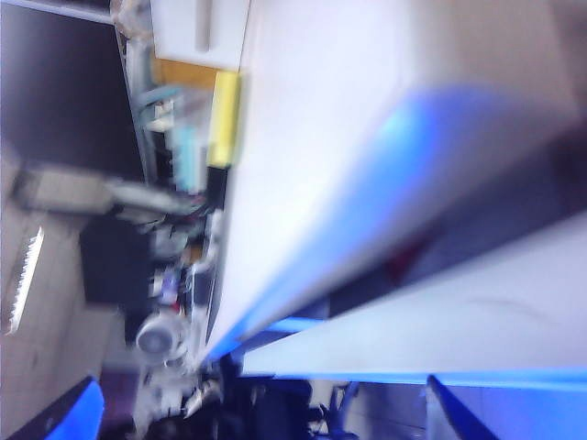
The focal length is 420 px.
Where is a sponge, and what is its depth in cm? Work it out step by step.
Location: (225, 116)
Edges: (219, 167), (229, 71)
Span in the image = √((229 - 219)² + (167 - 71)²) = 97 px
Actual span ≈ 11.8 cm
Distance = focal length × actual span / span in the image = 420 × 11.8 / 97 = 51.1 cm
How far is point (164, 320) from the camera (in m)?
2.09
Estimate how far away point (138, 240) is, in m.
1.72
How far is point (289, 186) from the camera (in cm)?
13.2
